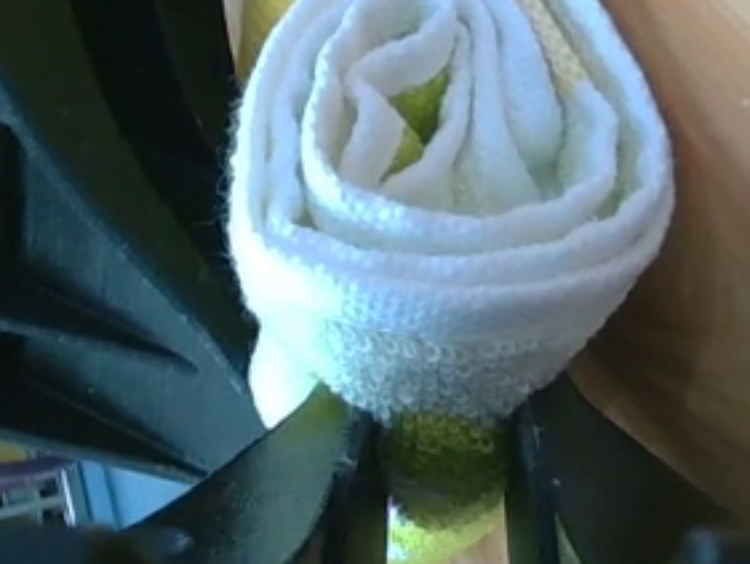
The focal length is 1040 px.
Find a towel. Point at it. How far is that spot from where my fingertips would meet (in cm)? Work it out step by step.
Where the fingertips would meet: at (450, 362), depth ≈ 14.9 cm
Towel: at (449, 199), depth ≈ 11.7 cm
Forward = object depth - fingertip depth = 11.7 - 14.9 = -3.2 cm
Right of the fingertips ≈ 0.0 cm
Down from the fingertips ≈ -2.3 cm
Straight-line distance = √(forward² + right² + down²) = √((-3.2)² + 0.0² + (-2.3)²) = 3.9 cm
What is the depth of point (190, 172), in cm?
18.2
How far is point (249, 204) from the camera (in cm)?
11.3
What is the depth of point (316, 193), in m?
0.111
